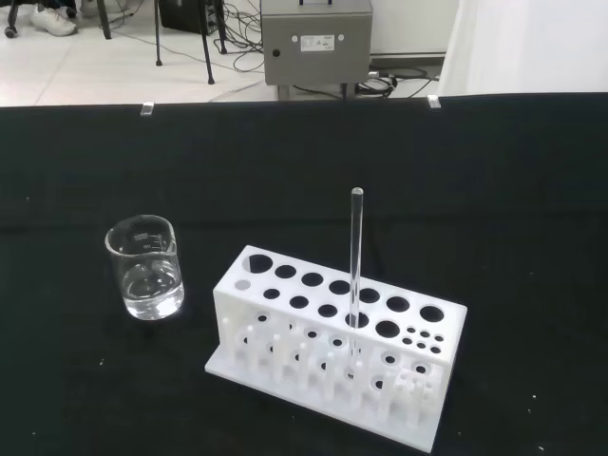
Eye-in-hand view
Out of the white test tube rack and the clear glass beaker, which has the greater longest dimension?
the white test tube rack
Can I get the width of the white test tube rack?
5.1 inches
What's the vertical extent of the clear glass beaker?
3.8 inches
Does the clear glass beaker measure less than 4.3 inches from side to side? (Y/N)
Y
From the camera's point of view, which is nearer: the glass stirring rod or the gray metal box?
the glass stirring rod
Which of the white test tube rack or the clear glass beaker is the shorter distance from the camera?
the white test tube rack
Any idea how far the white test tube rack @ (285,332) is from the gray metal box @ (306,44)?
84.3 inches
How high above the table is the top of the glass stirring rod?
9.7 inches
